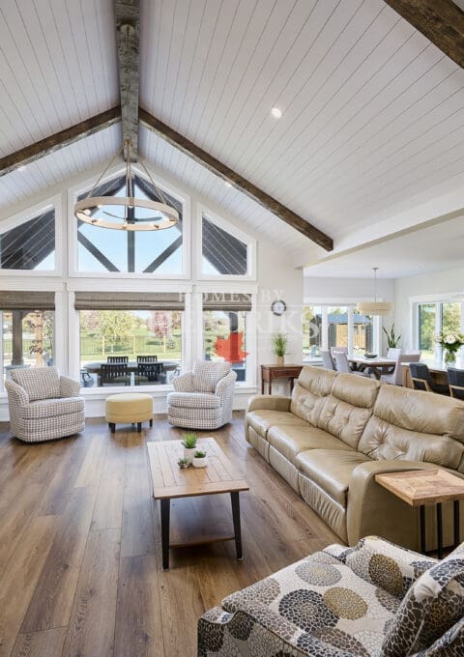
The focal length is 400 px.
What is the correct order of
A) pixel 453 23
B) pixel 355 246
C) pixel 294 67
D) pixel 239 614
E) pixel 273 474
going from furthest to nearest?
1. pixel 355 246
2. pixel 273 474
3. pixel 294 67
4. pixel 453 23
5. pixel 239 614

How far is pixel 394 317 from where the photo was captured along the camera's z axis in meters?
10.2

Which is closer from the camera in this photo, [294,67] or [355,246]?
[294,67]

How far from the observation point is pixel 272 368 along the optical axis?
668 centimetres

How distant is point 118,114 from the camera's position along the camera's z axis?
5.11 meters

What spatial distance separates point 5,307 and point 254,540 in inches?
206

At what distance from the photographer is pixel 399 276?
9828mm

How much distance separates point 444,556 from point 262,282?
5.15 m

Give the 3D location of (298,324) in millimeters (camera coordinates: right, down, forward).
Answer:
(1206, -79, 7293)

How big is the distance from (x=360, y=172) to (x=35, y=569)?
14.3 ft

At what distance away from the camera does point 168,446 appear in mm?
3516

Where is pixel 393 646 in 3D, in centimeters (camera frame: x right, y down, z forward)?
(41, 81, 102)

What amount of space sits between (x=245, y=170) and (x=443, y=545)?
4.63m

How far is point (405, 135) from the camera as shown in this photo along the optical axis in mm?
3404

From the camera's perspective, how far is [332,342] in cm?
1012

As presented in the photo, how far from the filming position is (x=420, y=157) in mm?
3508

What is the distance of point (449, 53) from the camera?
2.41 metres

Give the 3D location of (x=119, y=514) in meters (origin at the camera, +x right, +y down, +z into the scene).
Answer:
(-0.90, 1.49, 3.20)

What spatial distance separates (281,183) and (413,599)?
4.91 metres

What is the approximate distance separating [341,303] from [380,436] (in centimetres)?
705

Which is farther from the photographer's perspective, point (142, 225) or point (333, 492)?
point (142, 225)

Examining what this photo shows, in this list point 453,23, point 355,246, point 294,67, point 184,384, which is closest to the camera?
point 453,23

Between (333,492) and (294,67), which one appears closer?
(333,492)
